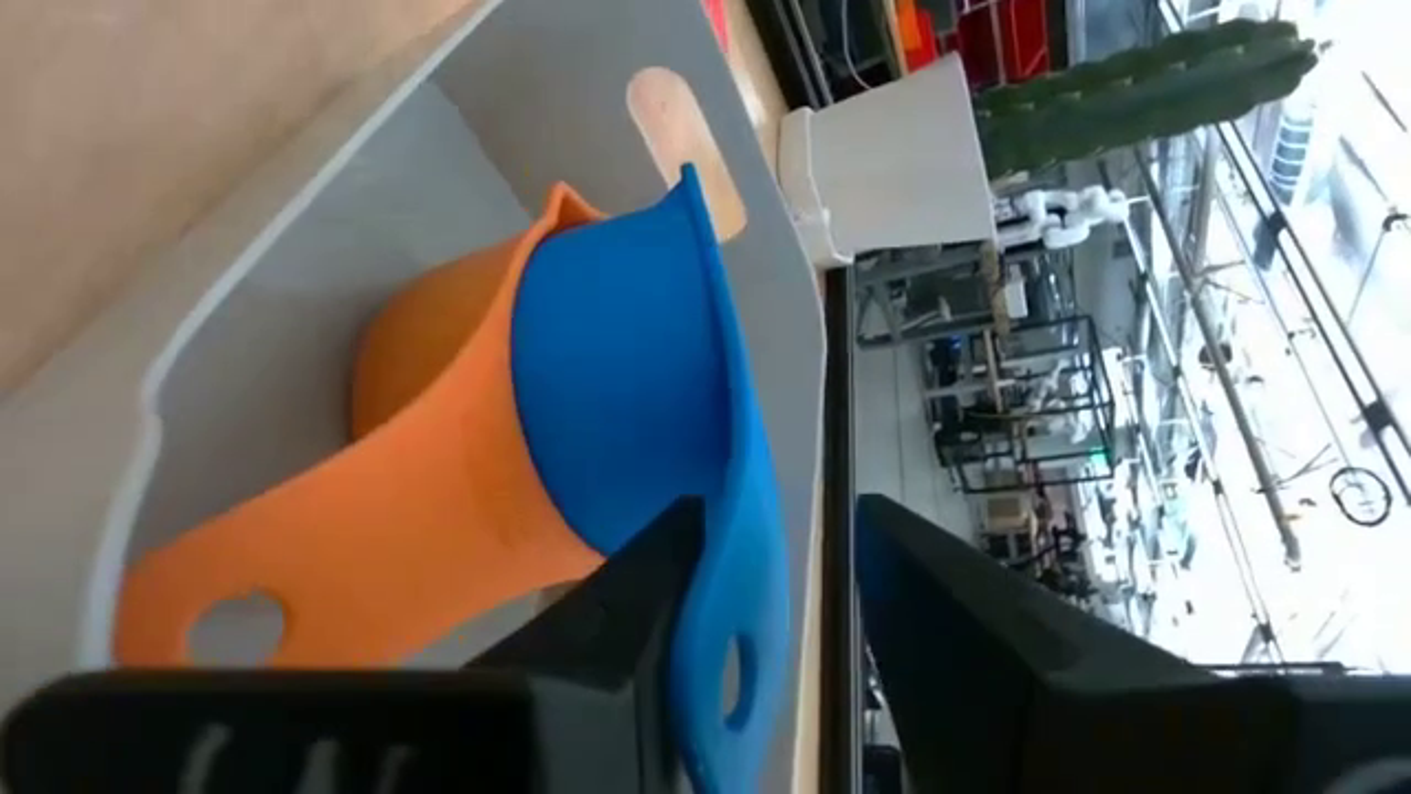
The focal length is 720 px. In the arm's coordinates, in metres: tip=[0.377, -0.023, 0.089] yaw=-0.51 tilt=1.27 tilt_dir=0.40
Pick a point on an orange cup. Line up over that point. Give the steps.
Orange cup: at (442, 486)
Going straight down, the gripper lands at: (535, 559)
Gap right in the picture ~ -0.023 m
Gap up in the picture ~ 0.007 m
Picture right, in the arm's axes = (cos(yaw), sin(yaw)) = (cos(-0.51), sin(-0.51)) = (0.873, -0.488)
Picture up, in the arm's axes = (-sin(yaw), cos(yaw)) = (0.488, 0.873)
Move = gap right * picture right + gap up * picture up = -0.023 * (0.873, -0.488) + 0.007 * (0.488, 0.873) = (-0.017, 0.017) m
New position = tip + move = (0.377, -0.023) + (-0.017, 0.017) = (0.360, -0.006) m
Length of the move = sqrt((-0.017)**2 + 0.017**2) = 0.024 m
Already lined up (within 0.02 m)? 0.024 >= 0.02, so no
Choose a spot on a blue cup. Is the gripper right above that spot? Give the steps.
Blue cup: at (629, 378)
Going straight down, the gripper lands at: (535, 559)
Gap right in the picture ~ -0.012 m (as if seen from straight overhead; perspective puts the point's pixel right of the landing spot)
Gap up in the picture ~ 0.025 m
Picture right, in the arm's axes = (cos(yaw), sin(yaw)) = (cos(-0.51), sin(-0.51)) = (0.873, -0.488)
Picture up, in the arm's axes = (-sin(yaw), cos(yaw)) = (0.488, 0.873)
Move = gap right * picture right + gap up * picture up = -0.012 * (0.873, -0.488) + 0.025 * (0.488, 0.873) = (0.002, 0.028) m
New position = tip + move = (0.377, -0.023) + (0.002, 0.028) = (0.379, 0.005) m
Length of the move = sqrt(0.002**2 + 0.028**2) = 0.028 m
Lined up (within 0.02 m)? 0.028 >= 0.02, so no
